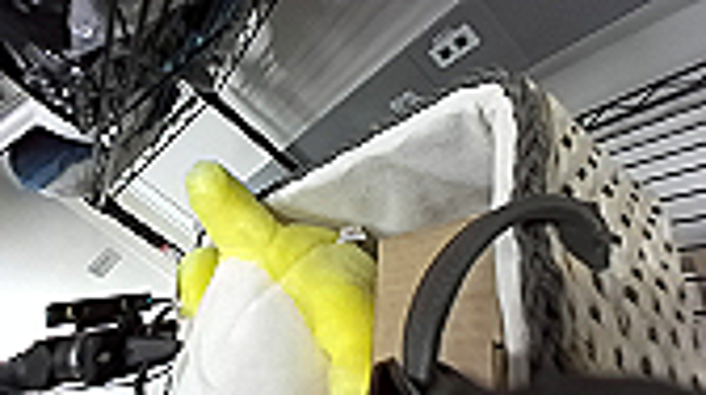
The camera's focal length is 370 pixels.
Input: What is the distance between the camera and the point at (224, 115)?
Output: 80.8 centimetres
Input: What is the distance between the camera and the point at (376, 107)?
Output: 65.2 centimetres
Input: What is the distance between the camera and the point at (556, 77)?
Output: 51.8 centimetres
